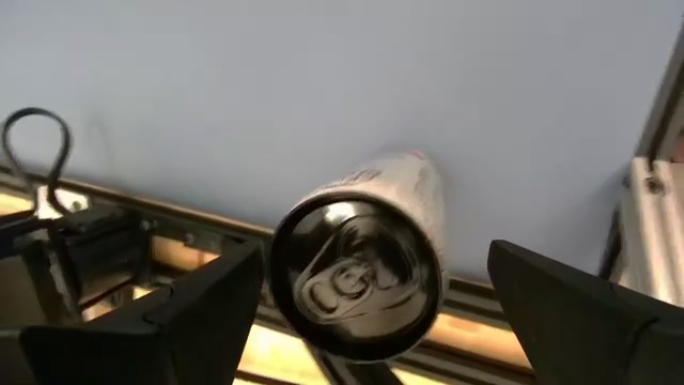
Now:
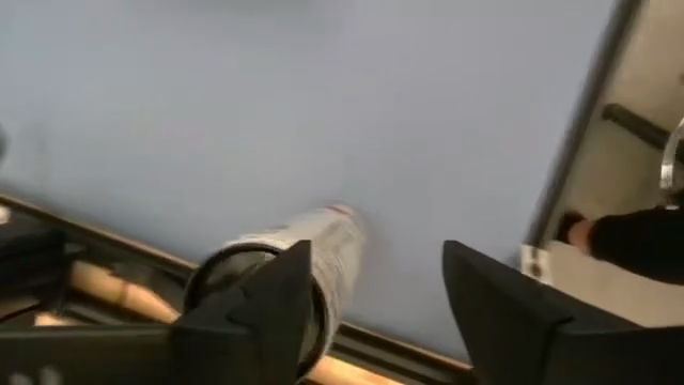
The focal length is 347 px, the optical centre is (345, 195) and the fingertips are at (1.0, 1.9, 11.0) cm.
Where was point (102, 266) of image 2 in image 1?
[177, 239]
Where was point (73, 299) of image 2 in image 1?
[159, 272]
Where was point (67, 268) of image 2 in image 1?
[148, 244]
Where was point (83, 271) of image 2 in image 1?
[161, 245]
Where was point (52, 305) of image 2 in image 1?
[142, 279]
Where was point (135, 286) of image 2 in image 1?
[209, 254]
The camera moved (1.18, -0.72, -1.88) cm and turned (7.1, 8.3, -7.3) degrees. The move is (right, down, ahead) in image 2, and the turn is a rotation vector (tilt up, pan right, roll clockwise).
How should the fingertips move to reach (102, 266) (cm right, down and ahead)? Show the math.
Match in image 1: (177, 239)
Lens distortion: small
Corrected for the turn = (177, 239) rotated by (-7.1, -8.3, 7.3) degrees = (98, 262)
Shift in x = 98 − 102 = -4 px, too small to triangulate
Estimated depth ≈ 25.7 cm
Right of the camera ≈ -18.2 cm
Down from the camera ≈ 5.3 cm
Offset = (right, down, depth) − fingertips = (-18.2, 5.3, 25.7) − (1.0, 1.9, 11.0) = (-19.2, 3.4, 14.7) cm
Between the fingers? no
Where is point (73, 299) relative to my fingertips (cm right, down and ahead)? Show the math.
Match in image 1: (159, 272)
Lens distortion: small
Corrected for the turn = (159, 272) rotated by (-7.1, -8.3, 7.3) degrees = (68, 297)
Shift in x = 68 − 73 = -5 px, too small to triangulate
Estimated depth ≈ 25.4 cm
Right of the camera ≈ -20.2 cm
Down from the camera ≈ 7.8 cm
Offset = (right, down, depth) − fingertips = (-20.2, 7.8, 25.4) − (1.0, 1.9, 11.0) = (-21.2, 5.9, 14.4) cm
Between the fingers? no
